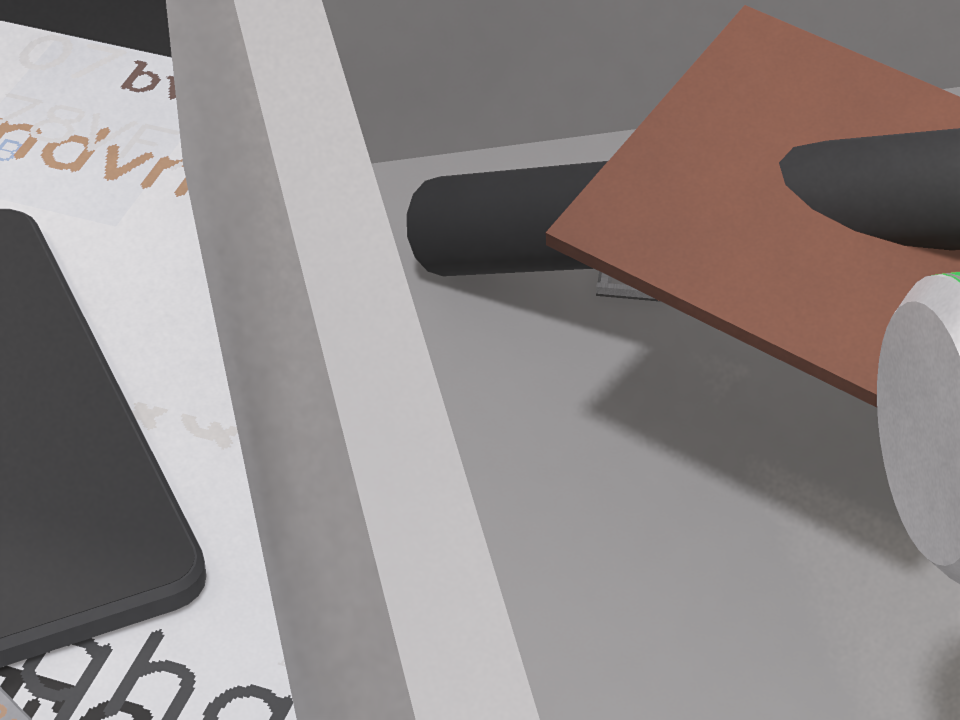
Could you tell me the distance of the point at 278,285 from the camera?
370 mm

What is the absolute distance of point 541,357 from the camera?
22.12 inches

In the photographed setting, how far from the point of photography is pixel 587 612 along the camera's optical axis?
1.645 feet

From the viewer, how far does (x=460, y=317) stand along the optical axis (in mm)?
573

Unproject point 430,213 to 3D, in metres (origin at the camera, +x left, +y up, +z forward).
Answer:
(0.012, 0.036, 0.567)

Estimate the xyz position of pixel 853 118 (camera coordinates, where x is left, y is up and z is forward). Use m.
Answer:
(-0.081, 0.052, 0.505)

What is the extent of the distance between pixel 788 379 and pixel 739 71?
0.08 m

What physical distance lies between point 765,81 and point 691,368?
79 millimetres

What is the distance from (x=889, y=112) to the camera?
505 millimetres

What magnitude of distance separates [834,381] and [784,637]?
0.06 meters

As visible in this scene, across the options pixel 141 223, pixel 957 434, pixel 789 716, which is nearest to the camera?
pixel 957 434

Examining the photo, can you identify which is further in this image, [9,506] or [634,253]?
[9,506]

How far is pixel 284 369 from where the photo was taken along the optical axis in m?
0.38

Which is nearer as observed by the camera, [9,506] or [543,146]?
[9,506]

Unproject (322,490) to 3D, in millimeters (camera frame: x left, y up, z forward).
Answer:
(23, -19, 344)

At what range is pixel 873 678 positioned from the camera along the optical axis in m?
0.49

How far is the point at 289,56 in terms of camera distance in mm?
365

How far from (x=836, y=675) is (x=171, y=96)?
26.4 centimetres

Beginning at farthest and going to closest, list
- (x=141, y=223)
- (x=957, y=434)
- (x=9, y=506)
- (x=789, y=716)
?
1. (x=141, y=223)
2. (x=9, y=506)
3. (x=789, y=716)
4. (x=957, y=434)

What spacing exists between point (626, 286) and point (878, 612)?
4.56 inches

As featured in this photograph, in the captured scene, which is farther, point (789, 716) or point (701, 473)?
point (701, 473)

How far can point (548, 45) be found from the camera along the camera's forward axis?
606 millimetres

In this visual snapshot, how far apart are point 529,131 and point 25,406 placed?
0.16m
